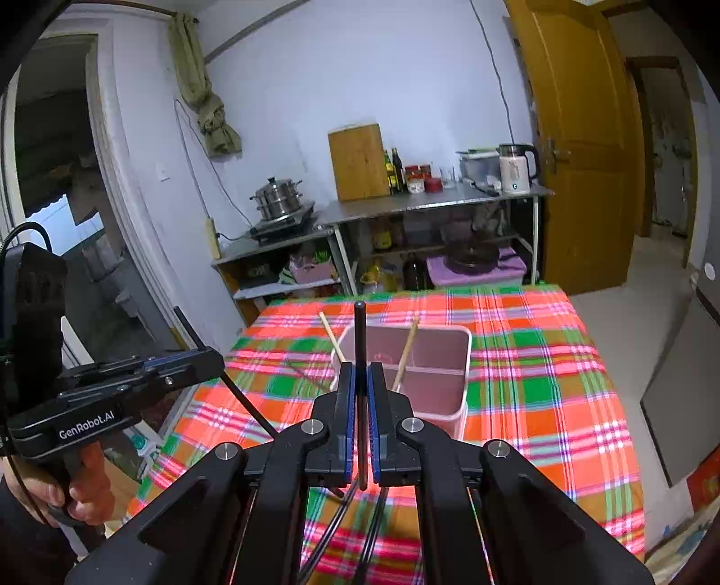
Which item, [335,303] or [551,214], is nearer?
[335,303]

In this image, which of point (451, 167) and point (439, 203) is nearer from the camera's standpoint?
point (439, 203)

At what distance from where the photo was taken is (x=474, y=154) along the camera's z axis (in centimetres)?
120.2

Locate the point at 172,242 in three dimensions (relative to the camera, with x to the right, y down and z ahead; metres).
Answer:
(-0.939, -0.301, 1.147)

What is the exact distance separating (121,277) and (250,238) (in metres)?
1.527

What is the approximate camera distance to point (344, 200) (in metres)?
1.619

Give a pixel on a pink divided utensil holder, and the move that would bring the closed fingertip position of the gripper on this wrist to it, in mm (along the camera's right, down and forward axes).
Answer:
[443,387], offset (91, 55, 148)

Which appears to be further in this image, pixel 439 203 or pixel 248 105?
pixel 248 105

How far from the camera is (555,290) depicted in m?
0.507

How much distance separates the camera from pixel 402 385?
0.300m

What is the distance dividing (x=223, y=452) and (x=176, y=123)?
172.5 cm

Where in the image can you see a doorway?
[59,225]

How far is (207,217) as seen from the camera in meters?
1.362

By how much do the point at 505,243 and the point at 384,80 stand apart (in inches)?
47.84

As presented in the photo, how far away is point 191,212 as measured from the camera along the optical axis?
1256 millimetres

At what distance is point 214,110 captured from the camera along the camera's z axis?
1.228 meters

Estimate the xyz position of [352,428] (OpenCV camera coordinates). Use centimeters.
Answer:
(-0.2, 4.0, 8.0)

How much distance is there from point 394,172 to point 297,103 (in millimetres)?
751

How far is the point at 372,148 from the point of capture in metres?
1.413
